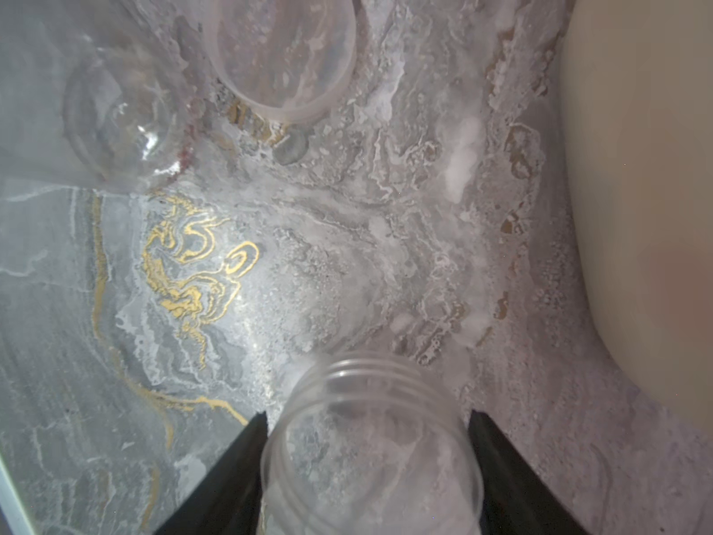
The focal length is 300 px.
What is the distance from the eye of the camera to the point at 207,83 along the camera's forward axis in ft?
0.394

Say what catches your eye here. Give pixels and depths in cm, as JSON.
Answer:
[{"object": "whitish lid", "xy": [280, 60], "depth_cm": 11.9}]

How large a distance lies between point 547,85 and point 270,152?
0.386ft

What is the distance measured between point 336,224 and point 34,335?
13.5 cm

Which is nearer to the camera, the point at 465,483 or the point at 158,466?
the point at 465,483

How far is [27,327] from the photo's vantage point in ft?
0.430

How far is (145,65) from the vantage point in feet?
0.391

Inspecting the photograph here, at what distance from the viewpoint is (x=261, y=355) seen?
0.133 meters

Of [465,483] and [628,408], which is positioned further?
[628,408]

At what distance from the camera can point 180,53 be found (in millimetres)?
119

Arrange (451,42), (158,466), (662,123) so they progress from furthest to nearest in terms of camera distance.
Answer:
(158,466)
(451,42)
(662,123)

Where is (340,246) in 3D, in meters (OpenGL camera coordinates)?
(-0.006, 0.008, -0.128)

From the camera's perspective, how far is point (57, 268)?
0.420 ft

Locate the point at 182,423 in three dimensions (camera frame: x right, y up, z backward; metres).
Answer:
(-0.077, -0.064, -0.136)

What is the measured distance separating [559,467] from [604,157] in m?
0.131

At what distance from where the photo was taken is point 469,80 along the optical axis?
12.0 centimetres

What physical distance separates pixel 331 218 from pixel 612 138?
0.332ft

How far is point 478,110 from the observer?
12.2cm
